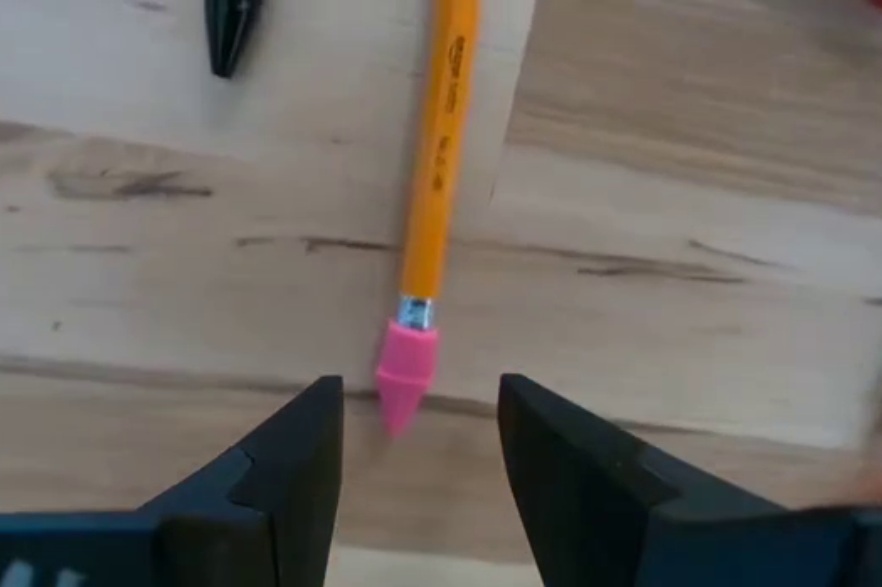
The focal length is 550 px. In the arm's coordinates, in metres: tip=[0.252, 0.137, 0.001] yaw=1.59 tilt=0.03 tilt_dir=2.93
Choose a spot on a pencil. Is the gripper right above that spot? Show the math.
Pencil: pixel (411, 338)
Where the gripper would land: (423, 372)
Gap right in the picture ≈ -0.003 m
Gap up in the picture ≈ 0.008 m
Picture right, in the arm's axes = (cos(yaw), sin(yaw)) = (cos(1.59), sin(1.59)) = (-0.019, 1.000)
Picture up, in the arm's axes = (-sin(yaw), cos(yaw)) = (-1.000, -0.019)
Move = gap right × picture right + gap up × picture up = -0.003 × (-0.019, 1.000) + 0.008 × (-1.000, -0.019) = (-0.008, -0.003) m
New position = tip + move = (0.252, 0.137) + (-0.008, -0.003) = (0.244, 0.134) m
Distance to move = √((-0.008)² + (-0.003)²) = 0.009 m
Lined up (within 0.02 m)? 0.009 < 0.02, so yes
